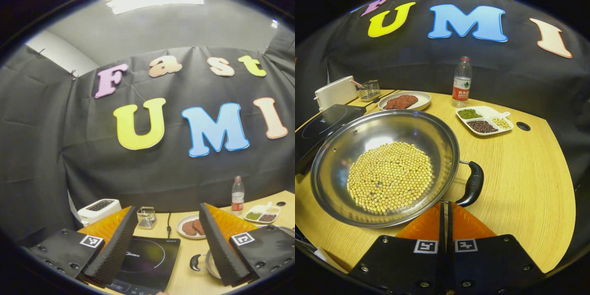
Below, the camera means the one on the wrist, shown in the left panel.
As seen in the photo, which lies farther from the camera: pixel (161, 168) or pixel (201, 215)?
a: pixel (201, 215)
b: pixel (161, 168)
b
Find which of pixel (167, 64) and pixel (96, 91) lies farther from the camera.
a: pixel (167, 64)
b: pixel (96, 91)
b
How far is pixel (161, 168) from pixel (120, 171)?
a: 254 mm
b: 522 mm
a
Tell me the distance from the camera to pixel (120, 171).
a: 1134 mm
b: 773 mm
b
How far away from the viewer does pixel (179, 51) sit?
a: 779 mm
b: 1435 mm
a
Kindly provide the distance between pixel (80, 97) and pixel (167, 64).
a: 1746 mm
b: 1173 mm
c: 788 mm
c
